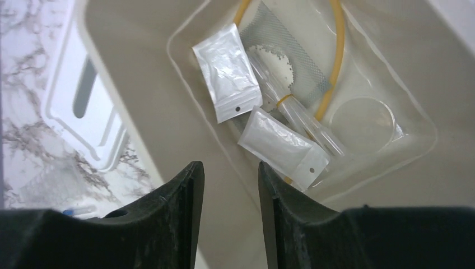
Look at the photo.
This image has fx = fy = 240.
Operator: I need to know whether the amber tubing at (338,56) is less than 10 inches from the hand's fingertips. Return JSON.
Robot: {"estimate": true}
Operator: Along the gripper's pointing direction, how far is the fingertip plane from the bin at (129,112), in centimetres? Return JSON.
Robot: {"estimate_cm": 6.2}
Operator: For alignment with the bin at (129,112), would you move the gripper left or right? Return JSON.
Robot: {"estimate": "left"}
